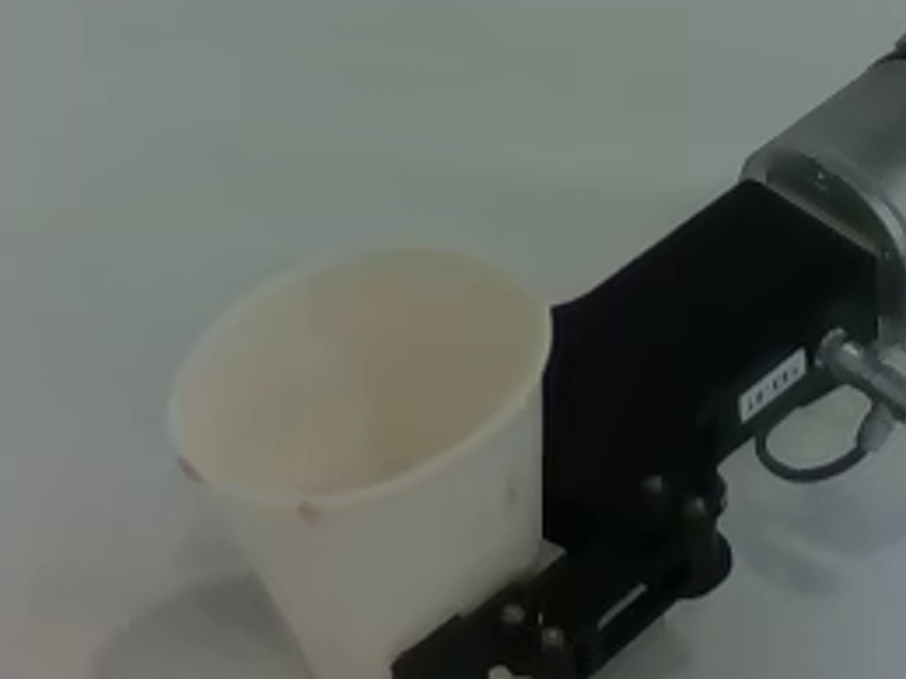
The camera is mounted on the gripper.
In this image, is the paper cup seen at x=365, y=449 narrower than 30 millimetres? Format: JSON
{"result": false}
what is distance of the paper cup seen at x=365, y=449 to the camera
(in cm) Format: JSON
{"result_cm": 44.6}
